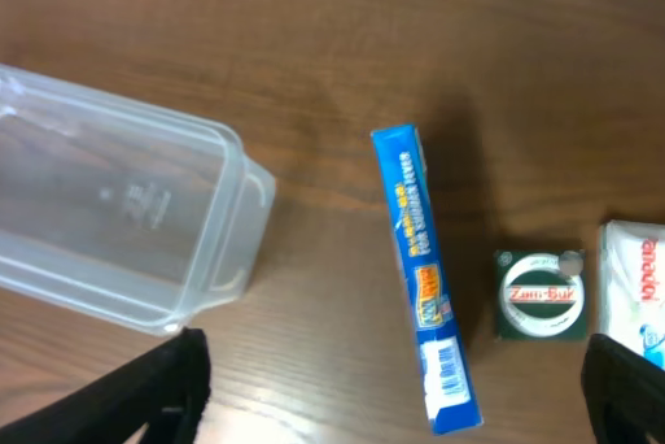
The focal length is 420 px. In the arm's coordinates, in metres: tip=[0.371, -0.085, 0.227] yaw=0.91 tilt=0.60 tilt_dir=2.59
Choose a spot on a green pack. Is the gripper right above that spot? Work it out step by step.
Green pack: at (542, 295)
Where the gripper would land: (414, 317)
Error right in the image: about 0.087 m
Error up in the image: about 0.010 m
Image right, in the arm's axes = (cos(yaw), sin(yaw)) = (cos(0.91), sin(0.91)) = (0.614, 0.790)
Image up, in the arm's axes = (-sin(yaw), cos(yaw)) = (-0.790, 0.614)
Move = error right * image right + error up * image up = 0.087 * (0.614, 0.790) + 0.010 * (-0.790, 0.614) = (0.046, 0.075) m
Goal = tip + move = (0.371, -0.085) + (0.046, 0.075) = (0.417, -0.010) m
Distance to move = sqrt(0.046^2 + 0.075^2) = 0.088 m
Lined up (within 0.02 m)? 0.088 >= 0.02, so no
